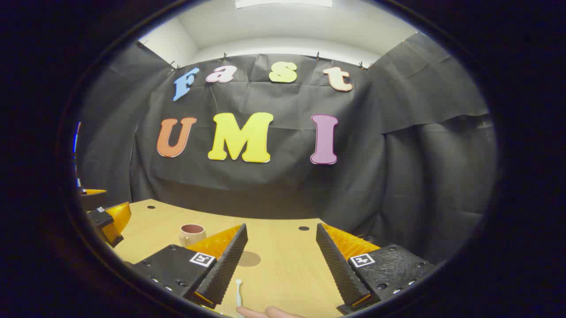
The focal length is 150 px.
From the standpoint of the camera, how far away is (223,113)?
30.35 inches

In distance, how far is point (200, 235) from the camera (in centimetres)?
32.0

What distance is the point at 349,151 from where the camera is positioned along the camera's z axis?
2.506 feet

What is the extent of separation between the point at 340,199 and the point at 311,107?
25.31 inches

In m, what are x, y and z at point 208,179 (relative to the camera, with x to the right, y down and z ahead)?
(-0.429, 0.107, 0.706)

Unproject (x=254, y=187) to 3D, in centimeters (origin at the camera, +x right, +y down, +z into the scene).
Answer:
(-15.6, 14.7, 72.1)

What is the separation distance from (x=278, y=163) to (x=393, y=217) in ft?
2.599

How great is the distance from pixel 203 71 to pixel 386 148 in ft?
5.103

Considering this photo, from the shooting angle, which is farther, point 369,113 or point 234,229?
point 369,113

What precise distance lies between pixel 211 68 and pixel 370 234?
1915 millimetres

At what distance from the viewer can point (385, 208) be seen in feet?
2.211

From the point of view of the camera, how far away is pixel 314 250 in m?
0.419

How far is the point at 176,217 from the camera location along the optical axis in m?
0.519

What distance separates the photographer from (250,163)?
74.0 cm

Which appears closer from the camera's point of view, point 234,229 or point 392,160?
point 234,229

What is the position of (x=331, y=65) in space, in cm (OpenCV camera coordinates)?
(36.7, -86.5, 82.0)

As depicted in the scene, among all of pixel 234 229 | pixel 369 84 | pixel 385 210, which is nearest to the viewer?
pixel 234 229

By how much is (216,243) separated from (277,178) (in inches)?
25.04

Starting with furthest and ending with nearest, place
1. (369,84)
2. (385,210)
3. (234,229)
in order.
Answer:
(369,84) > (385,210) > (234,229)

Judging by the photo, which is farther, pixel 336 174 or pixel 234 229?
pixel 336 174

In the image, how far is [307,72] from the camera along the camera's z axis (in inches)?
32.77

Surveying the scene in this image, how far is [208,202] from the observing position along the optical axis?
0.691 meters

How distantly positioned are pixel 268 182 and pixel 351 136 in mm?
569
